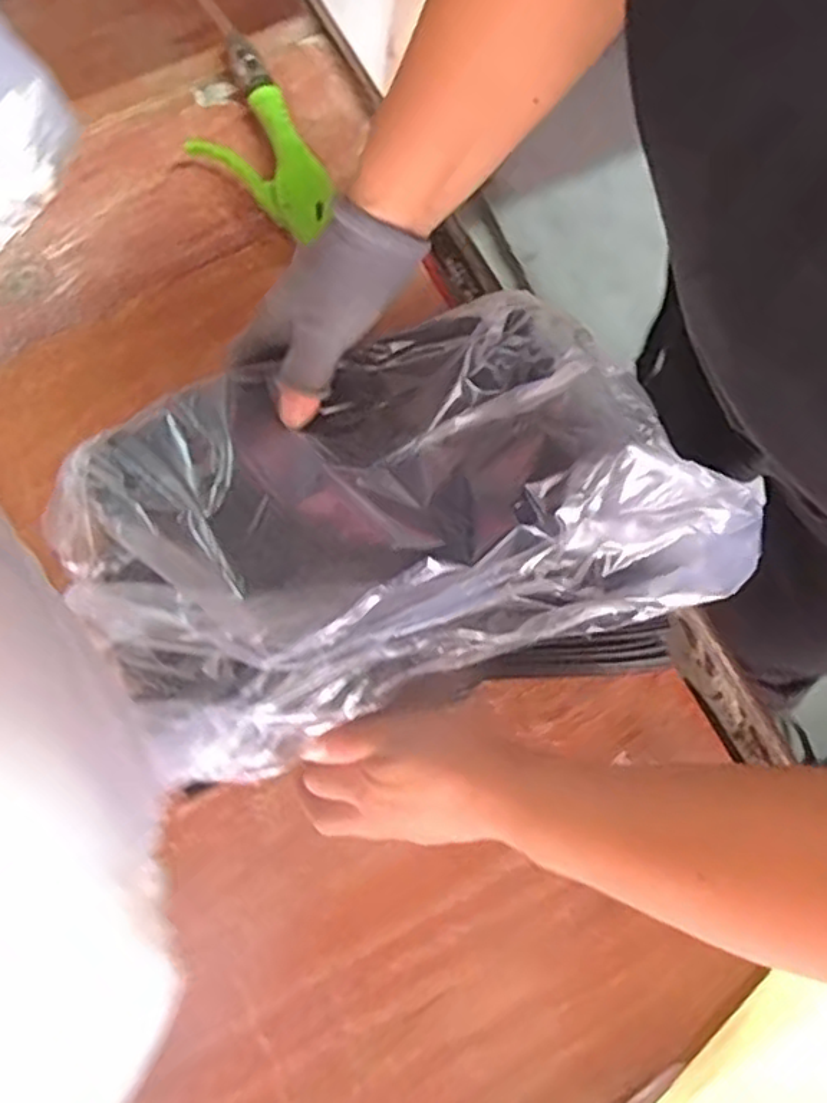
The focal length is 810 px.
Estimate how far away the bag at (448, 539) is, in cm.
41.7
